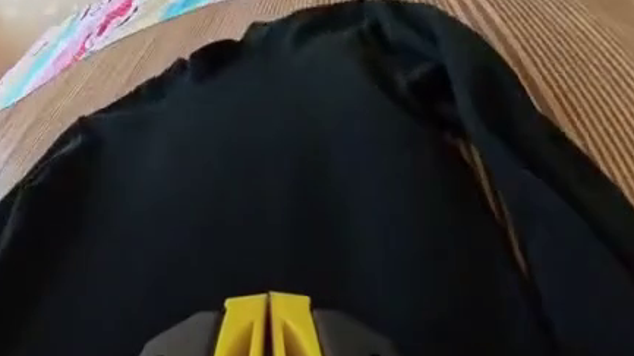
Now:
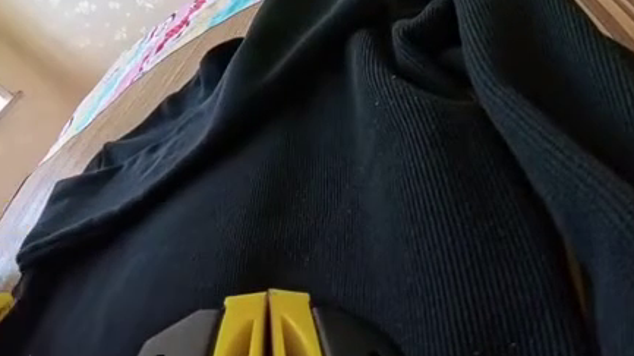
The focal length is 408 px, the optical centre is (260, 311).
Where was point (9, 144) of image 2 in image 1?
out of view
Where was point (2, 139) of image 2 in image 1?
out of view
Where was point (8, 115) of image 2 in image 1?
out of view
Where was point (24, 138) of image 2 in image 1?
out of view
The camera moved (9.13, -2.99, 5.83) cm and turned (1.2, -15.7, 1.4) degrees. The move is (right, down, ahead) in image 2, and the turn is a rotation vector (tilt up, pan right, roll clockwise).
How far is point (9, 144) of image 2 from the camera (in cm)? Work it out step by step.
In image 1: out of view, so can't triangulate
Depth ≈ 162.4 cm
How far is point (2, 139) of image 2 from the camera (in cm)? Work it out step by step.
In image 1: out of view, so can't triangulate
Depth ≈ 160.7 cm
